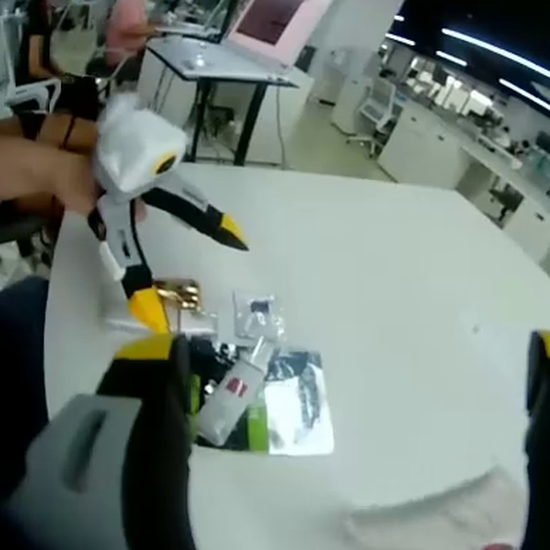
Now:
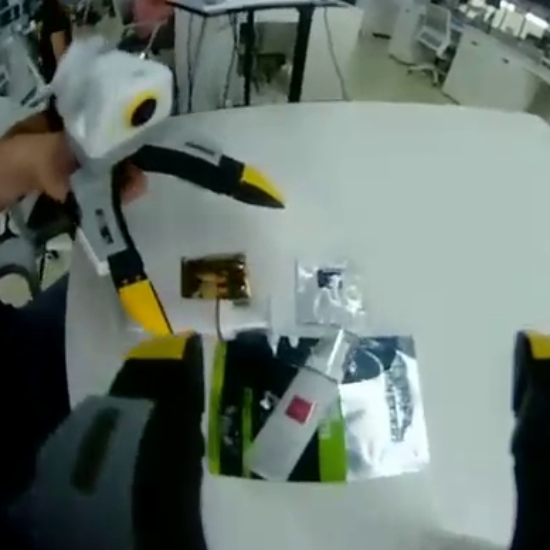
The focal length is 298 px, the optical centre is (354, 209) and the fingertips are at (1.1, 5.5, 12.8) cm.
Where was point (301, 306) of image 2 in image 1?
[238, 324]
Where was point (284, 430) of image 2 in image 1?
[224, 405]
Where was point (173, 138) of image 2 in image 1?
[174, 184]
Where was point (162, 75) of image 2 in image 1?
[181, 139]
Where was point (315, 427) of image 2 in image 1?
[245, 407]
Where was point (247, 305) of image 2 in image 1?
[200, 316]
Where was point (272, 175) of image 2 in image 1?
[240, 225]
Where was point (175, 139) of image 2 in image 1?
[175, 186]
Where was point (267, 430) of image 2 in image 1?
[209, 406]
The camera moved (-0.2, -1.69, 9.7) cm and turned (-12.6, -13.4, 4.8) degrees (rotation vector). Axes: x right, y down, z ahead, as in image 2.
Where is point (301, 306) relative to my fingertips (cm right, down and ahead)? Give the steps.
Same point in image 1: (238, 324)
Lens distortion: too large to triangulate
Estimated depth ~ 23.5 cm
Right of the camera ~ -4.4 cm
Down from the camera ~ 8.1 cm
From the fingertips = (right, down, depth) - fingertips = (-4.4, 8.1, 23.5) - (1.1, 5.5, 12.8) = (-5.5, 2.6, 10.7) cm
Between the fingers? no
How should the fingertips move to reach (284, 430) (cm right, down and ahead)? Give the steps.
Same point in image 1: (224, 405)
Lens distortion: noticeable, but triangulation still works here
With the camera's turn undone = (224, 405) rotated by (12.6, 13.4, -4.8) degrees = (321, 319)
Shift in y = 319 - 430 = -111 px
Pixels from centre = 319 - 209 = 110 px
Depth = (focal length * move down - pixels from centre * move ahead) / shift = (298 * (-1.69) - 110 * 9.7) / (-111) = (-503.62 - 1067) / (-111) = -1570.62 / (-111) = 14.1 cm
Right of the camera ~ -4.3 cm
Down from the camera ~ 13.5 cm
From the fingertips = (right, down, depth) - fingertips = (-4.3, 13.5, 14.1) - (1.1, 5.5, 12.8) = (-5.4, 8.0, 1.3) cm
Between the fingers? no
